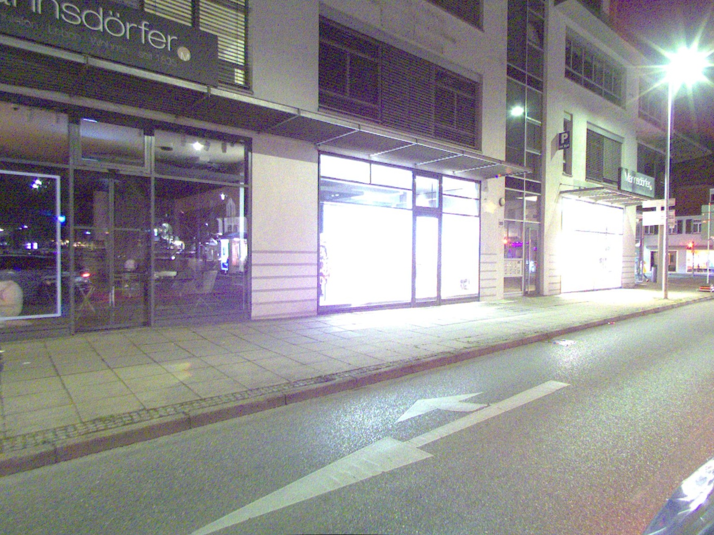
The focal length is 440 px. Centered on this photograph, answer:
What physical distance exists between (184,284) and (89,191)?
6493mm

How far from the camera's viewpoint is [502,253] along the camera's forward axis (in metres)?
14.3

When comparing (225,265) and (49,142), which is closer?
(49,142)

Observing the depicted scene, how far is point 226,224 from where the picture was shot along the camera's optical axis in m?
11.6

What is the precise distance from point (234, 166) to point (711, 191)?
165 feet

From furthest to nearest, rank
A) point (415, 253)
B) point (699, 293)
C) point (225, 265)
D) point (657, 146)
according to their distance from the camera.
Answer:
point (657, 146), point (699, 293), point (415, 253), point (225, 265)

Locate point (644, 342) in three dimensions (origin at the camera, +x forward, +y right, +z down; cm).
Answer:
(802, 505, 128)

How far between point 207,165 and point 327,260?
13.6 ft

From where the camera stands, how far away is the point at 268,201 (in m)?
8.84

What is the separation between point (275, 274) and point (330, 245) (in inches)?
69.2

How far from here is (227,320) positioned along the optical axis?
8.26 metres

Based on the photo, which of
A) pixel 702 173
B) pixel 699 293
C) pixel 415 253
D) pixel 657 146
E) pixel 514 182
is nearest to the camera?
pixel 415 253

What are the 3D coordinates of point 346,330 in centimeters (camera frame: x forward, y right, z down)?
(797, -19, 109)

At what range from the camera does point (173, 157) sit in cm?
1039

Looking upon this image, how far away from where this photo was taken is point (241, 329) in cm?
757

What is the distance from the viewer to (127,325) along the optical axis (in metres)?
7.38

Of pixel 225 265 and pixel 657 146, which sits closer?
pixel 225 265

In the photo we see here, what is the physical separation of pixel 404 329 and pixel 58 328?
571 centimetres

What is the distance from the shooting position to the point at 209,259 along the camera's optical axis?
40.9 feet

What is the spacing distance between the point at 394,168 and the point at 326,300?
13.4 ft

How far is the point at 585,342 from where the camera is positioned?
26.5 feet

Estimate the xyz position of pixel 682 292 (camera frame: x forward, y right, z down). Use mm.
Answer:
(18620, 13251, 977)

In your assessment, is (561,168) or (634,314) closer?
(634,314)
